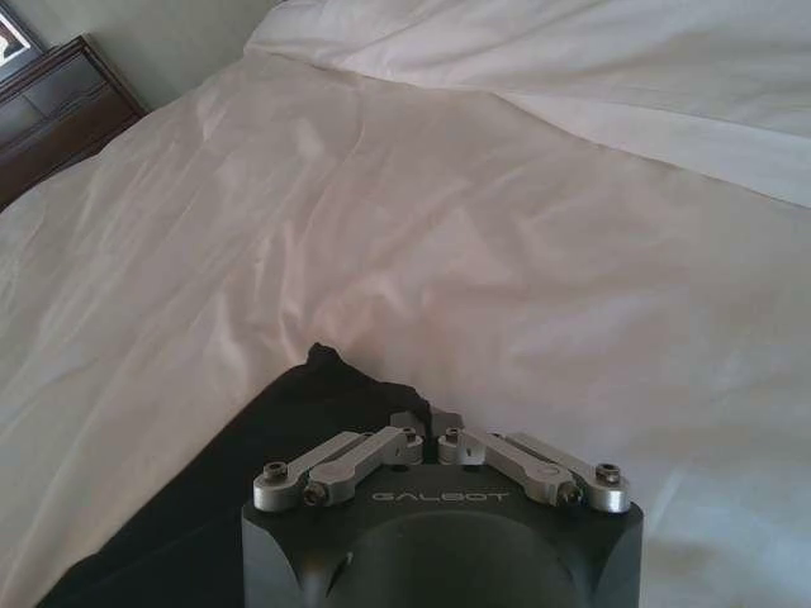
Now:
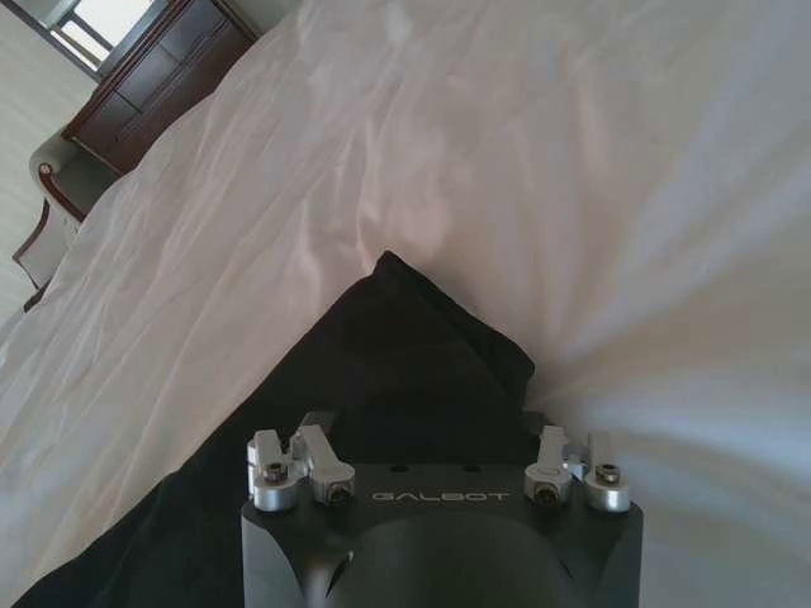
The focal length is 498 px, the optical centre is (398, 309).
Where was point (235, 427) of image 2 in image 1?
[163, 509]
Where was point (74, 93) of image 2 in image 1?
out of view
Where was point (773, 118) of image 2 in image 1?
[599, 276]
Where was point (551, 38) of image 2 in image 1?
[448, 186]
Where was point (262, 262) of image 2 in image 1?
[178, 346]
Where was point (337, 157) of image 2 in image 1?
[255, 252]
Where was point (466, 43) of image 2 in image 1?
[378, 174]
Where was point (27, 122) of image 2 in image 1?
out of view
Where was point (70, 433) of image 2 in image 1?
out of view
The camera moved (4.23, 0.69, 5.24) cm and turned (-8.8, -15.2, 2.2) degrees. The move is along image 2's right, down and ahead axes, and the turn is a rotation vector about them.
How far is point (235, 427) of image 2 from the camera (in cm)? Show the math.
Match in image 1: (163, 509)
Lens distortion: small
Corrected for the turn = (163, 509) rotated by (8.8, 15.2, -2.2) degrees = (322, 418)
Disparity in x = 322 - 235 = 87 px
Pixels from centre = 322 - 398 = -76 px
Depth = (focal length * move right - pixels from centre * move ahead) / disparity = (498 * 4.23 - (-76) * 5.24) / 87 = (2106.54 - (-398.24)) / 87 = 2504.78 / 87 = 28.8 cm
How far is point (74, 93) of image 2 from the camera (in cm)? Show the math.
Match in image 1: out of view, so can't triangulate
Depth by eye ~ 297.8 cm
